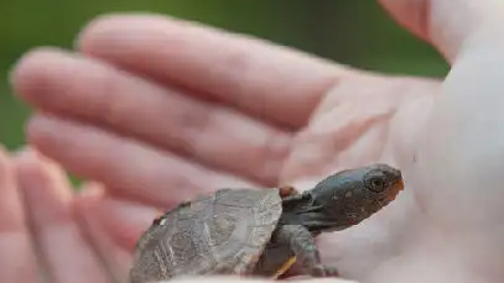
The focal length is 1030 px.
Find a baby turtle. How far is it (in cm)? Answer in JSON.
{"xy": [259, 226], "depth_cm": 18.1}
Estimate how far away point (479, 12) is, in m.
0.18
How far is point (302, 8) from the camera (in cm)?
24.9
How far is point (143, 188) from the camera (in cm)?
22.0
